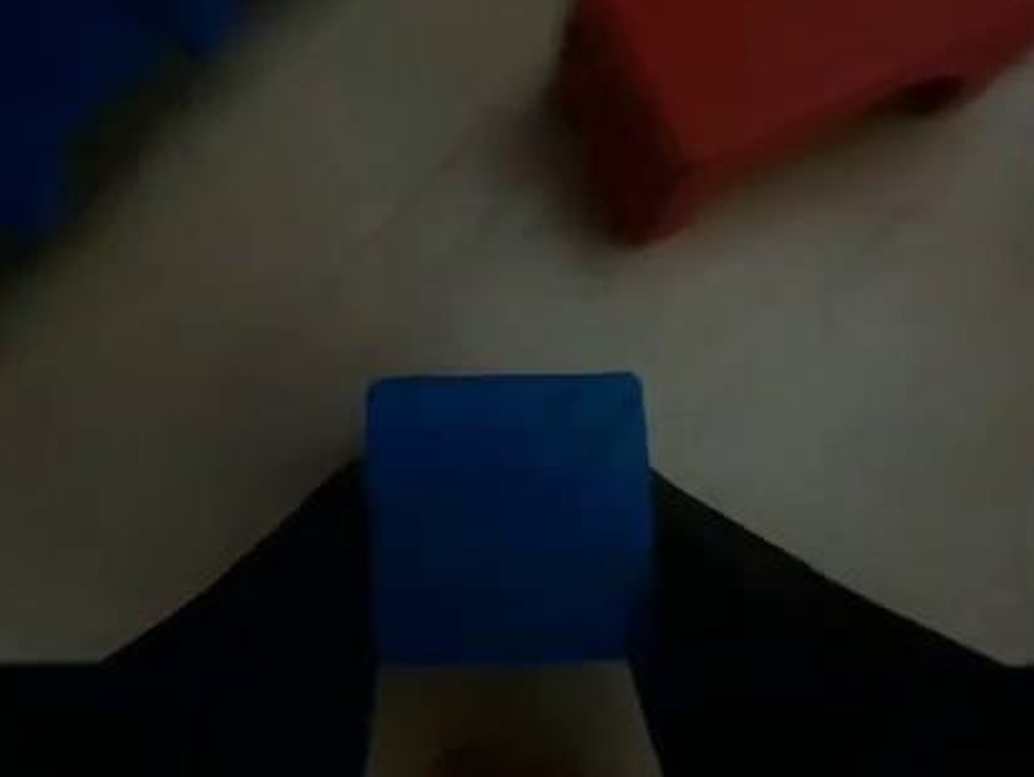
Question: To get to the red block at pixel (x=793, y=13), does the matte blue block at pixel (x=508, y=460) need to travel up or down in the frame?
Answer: up

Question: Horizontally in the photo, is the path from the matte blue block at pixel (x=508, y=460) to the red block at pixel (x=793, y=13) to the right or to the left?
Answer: right

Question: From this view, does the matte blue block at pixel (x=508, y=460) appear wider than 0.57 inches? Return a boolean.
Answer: true

